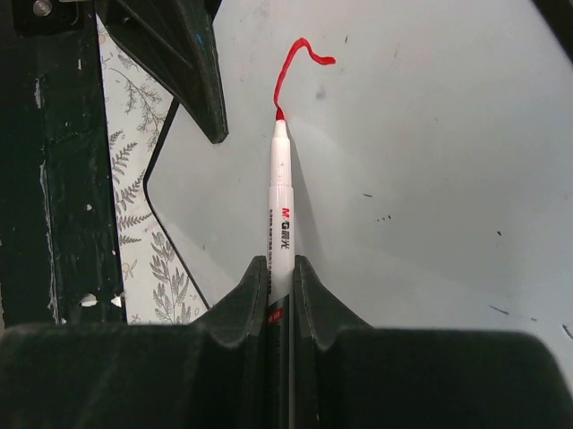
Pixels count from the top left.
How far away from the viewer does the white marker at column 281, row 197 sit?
0.129 m or so.
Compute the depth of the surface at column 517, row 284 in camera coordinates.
0.102 m or so.
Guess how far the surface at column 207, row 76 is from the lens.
Somewhere near 0.160 m.
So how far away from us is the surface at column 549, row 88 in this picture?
Close to 0.080 m.
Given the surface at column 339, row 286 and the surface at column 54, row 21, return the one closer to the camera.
The surface at column 339, row 286 is closer.
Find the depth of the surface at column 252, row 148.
Maybe 0.171 m.
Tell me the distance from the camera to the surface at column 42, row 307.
It's roughly 0.338 m from the lens.
